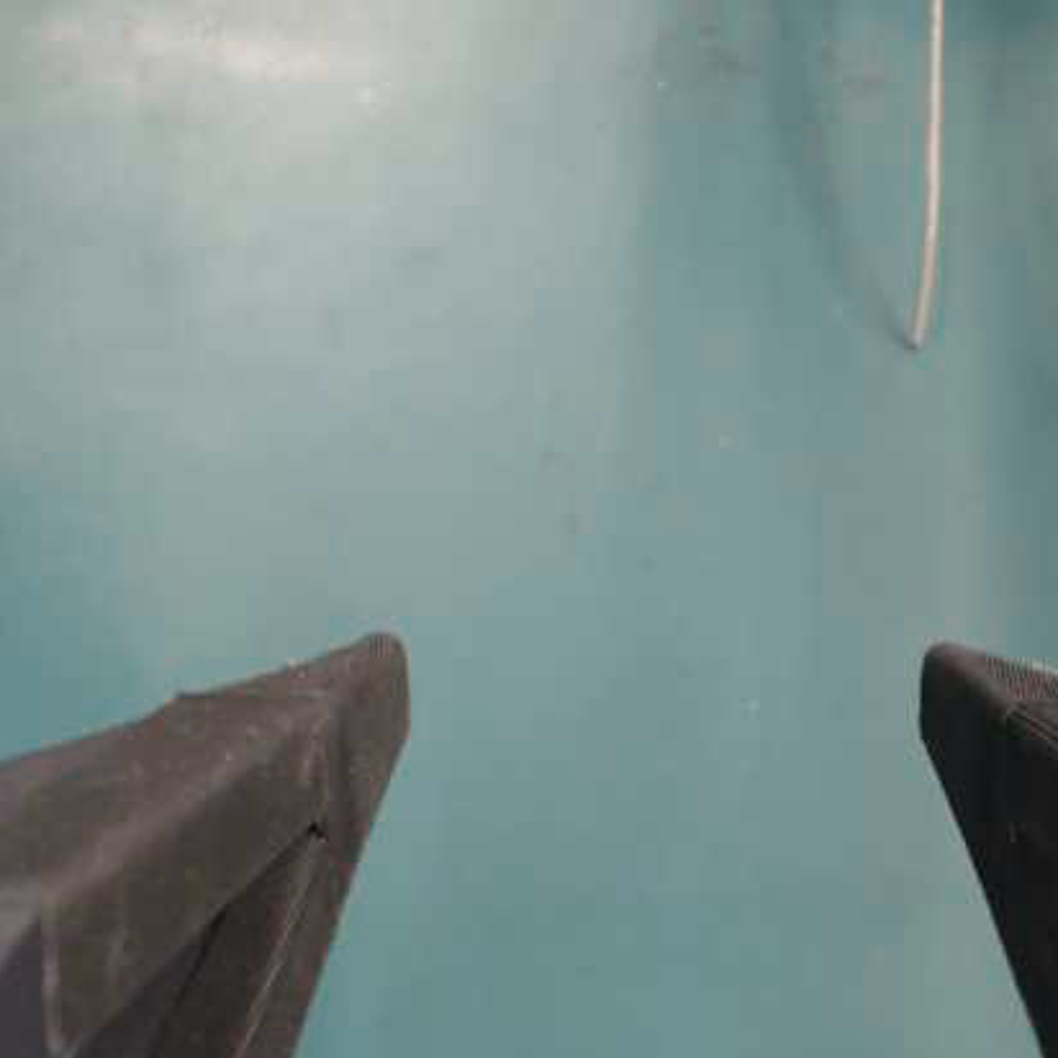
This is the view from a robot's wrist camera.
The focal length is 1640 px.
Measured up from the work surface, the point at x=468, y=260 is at 0.0 centimeters.
